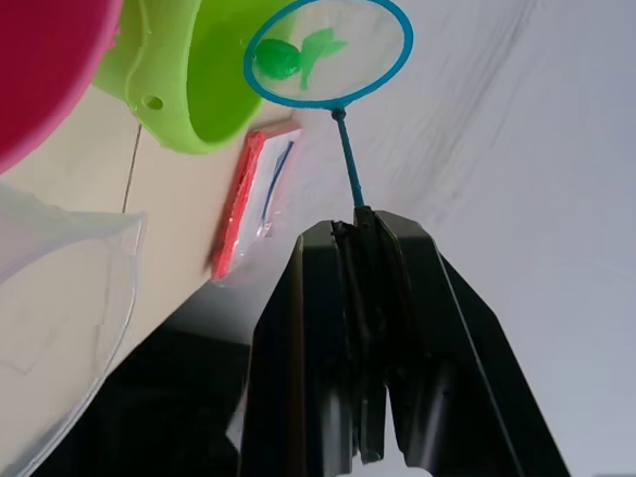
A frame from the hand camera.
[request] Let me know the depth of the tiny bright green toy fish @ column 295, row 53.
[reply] It's about 7 in away.
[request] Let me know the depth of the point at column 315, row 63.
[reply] It's about 7 in away.
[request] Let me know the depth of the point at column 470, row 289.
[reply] It's about 3 in away.
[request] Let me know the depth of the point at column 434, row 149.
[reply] It's about 27 in away.
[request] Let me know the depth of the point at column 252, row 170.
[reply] It's about 21 in away.
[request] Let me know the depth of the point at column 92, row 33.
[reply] It's about 5 in away.
